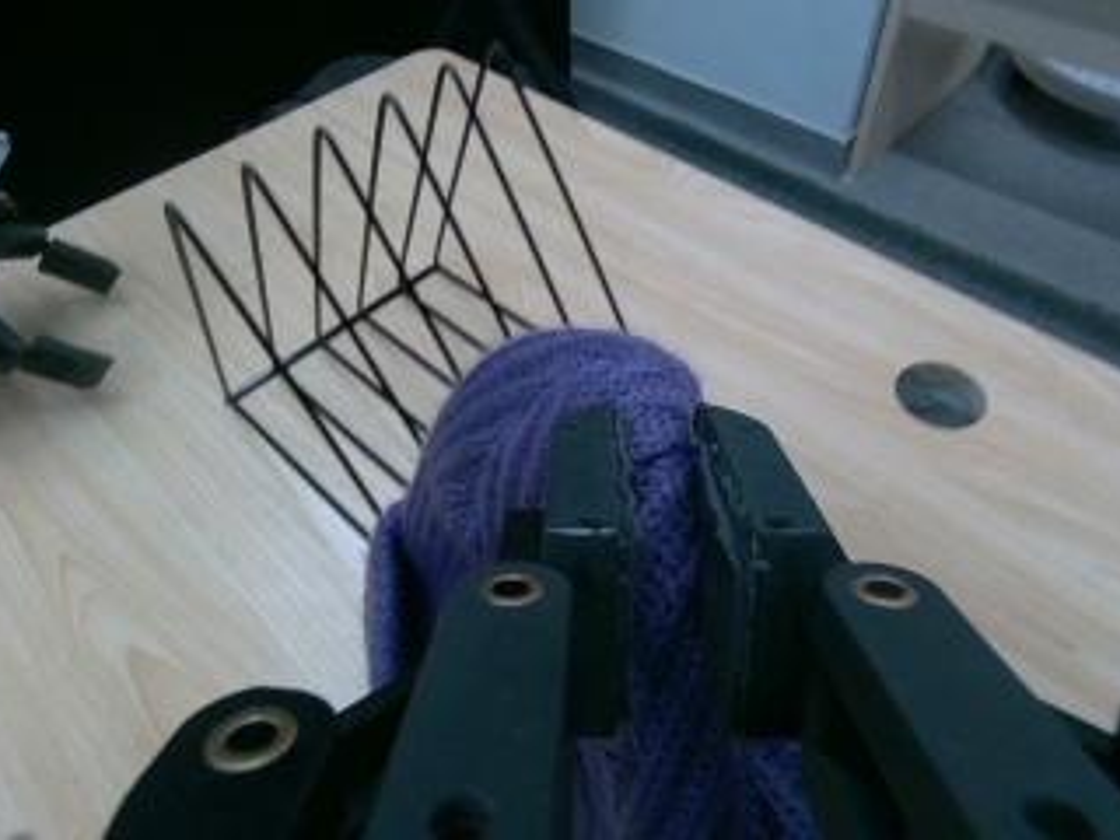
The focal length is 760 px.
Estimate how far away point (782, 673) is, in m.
0.079
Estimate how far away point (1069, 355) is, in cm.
43.8
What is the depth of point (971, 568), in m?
0.357
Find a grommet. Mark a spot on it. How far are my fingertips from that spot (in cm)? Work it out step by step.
Where the fingertips would meet: pixel (650, 464), depth ≈ 11.2 cm
Grommet: pixel (939, 393), depth ≈ 42.4 cm
Forward = object depth - fingertip depth = 42.4 - 11.2 = 31.2 cm
Right of the fingertips ≈ 18.6 cm
Down from the fingertips ≈ -2.1 cm
Distance = √(forward² + right² + down²) = √(31.2² + 18.6² + (-2.1)²) = 36.4 cm
